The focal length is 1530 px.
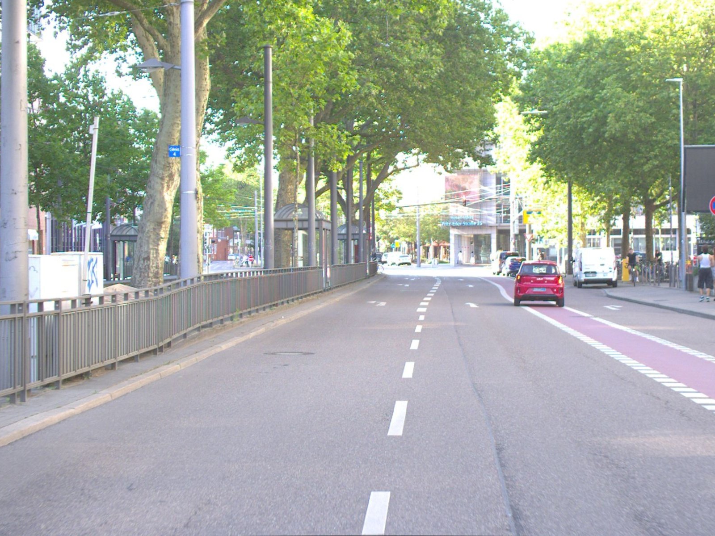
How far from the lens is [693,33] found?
256ft

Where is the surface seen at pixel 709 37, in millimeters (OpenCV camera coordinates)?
(17793, -11563, 77306)

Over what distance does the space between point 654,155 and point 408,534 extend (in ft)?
235

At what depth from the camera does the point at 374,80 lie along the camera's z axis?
55500 millimetres

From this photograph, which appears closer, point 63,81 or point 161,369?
point 161,369

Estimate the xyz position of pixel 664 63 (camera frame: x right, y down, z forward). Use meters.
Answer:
(15.61, -10.33, 77.63)

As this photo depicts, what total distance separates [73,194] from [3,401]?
5884 centimetres

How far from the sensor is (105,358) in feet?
59.0

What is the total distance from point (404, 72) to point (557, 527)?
47703mm

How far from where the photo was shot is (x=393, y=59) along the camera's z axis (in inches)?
2479

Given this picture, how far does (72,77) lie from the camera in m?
70.3

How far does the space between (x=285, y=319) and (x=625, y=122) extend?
46.6 meters

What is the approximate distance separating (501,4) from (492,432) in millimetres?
48217

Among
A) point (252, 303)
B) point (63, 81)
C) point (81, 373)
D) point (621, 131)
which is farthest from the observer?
point (621, 131)

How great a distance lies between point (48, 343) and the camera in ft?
51.3

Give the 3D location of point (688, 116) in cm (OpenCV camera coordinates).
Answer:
(1687, -765, 7783)

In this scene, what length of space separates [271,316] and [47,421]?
2007cm

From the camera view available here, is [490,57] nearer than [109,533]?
No

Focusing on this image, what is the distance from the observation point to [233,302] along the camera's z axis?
28468mm

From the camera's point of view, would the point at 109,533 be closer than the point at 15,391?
Yes

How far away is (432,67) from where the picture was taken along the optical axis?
57.2 metres

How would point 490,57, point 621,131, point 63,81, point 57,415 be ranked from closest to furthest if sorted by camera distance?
point 57,415, point 490,57, point 63,81, point 621,131

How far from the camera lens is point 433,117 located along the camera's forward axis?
198 feet
